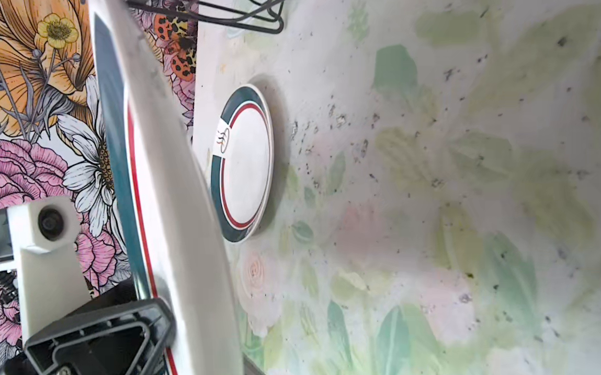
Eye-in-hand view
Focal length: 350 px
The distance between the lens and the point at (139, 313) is 0.155 m.
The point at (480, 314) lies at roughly 0.197 m from the camera.
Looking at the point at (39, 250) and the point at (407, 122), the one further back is the point at (407, 122).
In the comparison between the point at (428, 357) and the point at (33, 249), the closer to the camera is the point at (33, 249).
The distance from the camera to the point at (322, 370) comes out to 0.296 m.
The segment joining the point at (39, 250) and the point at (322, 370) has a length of 0.232 m.
